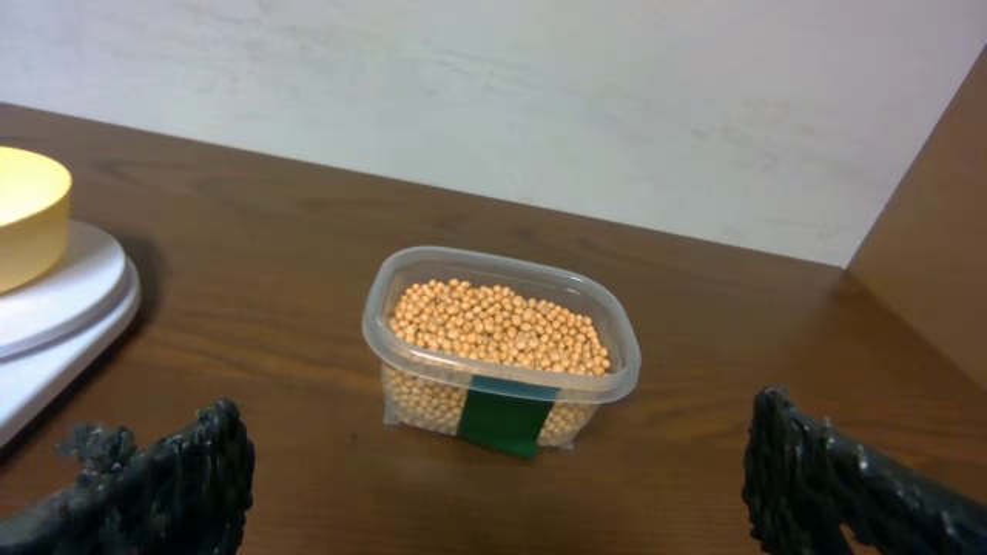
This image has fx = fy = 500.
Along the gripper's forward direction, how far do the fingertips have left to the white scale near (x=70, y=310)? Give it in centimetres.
Looks like 16.7 centimetres.

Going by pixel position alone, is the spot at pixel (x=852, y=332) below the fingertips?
No.

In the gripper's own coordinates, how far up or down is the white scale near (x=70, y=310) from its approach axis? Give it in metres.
Move 0.060 metres down.

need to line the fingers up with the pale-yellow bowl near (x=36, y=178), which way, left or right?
Easy: left.

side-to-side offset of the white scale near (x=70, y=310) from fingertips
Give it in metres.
Maybe 0.232 metres left.

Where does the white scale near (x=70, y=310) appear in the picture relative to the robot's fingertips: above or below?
In the picture, the white scale near (x=70, y=310) is above the robot's fingertips.

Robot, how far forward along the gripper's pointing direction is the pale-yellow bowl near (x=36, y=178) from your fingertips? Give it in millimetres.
226 millimetres from the fingertips.

